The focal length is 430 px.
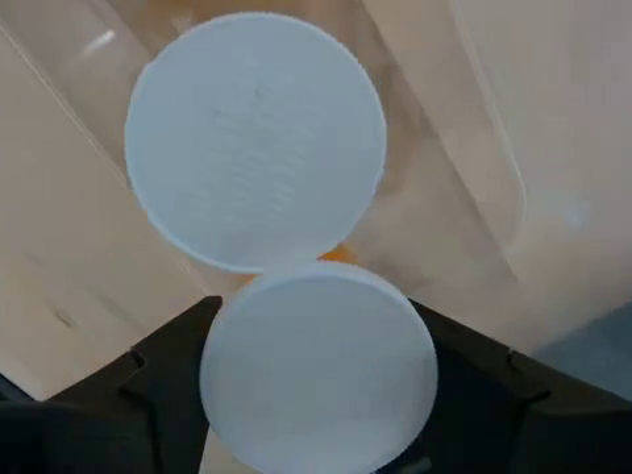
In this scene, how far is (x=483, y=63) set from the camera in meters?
0.142

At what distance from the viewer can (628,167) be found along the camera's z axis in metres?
0.166

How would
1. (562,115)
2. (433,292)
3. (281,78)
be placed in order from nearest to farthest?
(281,78), (562,115), (433,292)

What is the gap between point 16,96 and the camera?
124 mm

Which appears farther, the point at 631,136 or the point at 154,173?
the point at 631,136

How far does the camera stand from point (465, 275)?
0.581 feet

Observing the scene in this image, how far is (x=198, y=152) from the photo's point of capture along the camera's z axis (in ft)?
0.214

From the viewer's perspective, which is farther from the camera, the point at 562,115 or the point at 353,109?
the point at 562,115

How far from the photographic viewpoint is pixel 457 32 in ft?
0.450

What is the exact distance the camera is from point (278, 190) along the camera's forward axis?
0.069 metres

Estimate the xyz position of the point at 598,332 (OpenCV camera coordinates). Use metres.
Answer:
(0.124, 0.042, 0.199)

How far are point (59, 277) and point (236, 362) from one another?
0.378 feet

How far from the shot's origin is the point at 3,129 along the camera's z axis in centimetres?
12.8

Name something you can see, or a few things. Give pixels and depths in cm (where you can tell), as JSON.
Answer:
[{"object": "round white cap", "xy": [246, 394], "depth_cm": 7.5}, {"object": "clear bin", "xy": [452, 157]}, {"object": "white-capped medicine bottle", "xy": [316, 369], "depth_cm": 7.5}]

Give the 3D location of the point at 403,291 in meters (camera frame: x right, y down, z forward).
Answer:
(0.035, 0.022, 0.176)

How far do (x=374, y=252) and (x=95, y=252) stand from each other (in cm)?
10.6

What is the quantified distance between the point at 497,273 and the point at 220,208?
0.142 m

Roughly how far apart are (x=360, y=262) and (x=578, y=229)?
0.086m
